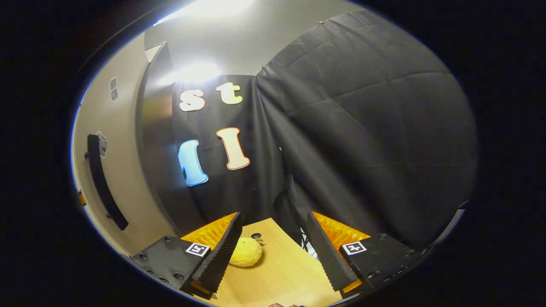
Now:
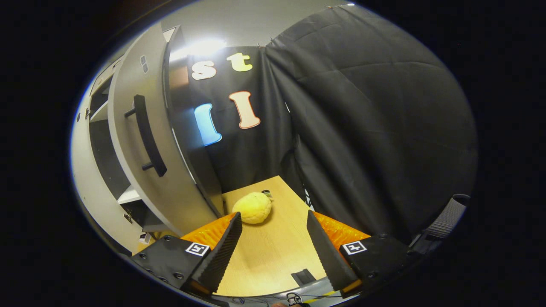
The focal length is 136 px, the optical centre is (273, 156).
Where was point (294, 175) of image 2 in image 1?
[288, 218]
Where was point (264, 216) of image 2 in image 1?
[254, 261]
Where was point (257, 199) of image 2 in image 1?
[246, 245]
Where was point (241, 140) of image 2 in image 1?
[229, 182]
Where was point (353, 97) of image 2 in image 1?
[348, 128]
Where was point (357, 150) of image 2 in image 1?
[355, 187]
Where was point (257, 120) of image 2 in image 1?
[247, 160]
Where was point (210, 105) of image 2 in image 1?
[196, 142]
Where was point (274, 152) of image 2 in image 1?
[265, 192]
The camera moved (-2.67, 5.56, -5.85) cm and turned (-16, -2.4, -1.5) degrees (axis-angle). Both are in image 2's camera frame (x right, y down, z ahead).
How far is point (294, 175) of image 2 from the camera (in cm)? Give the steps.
Match in image 1: (288, 218)
Lens distortion: too large to triangulate
Depth by eye ≈ 108.0 cm
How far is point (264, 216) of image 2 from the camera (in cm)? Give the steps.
Match in image 1: (254, 261)
Lens distortion: too large to triangulate
Depth by eye ≈ 53.8 cm
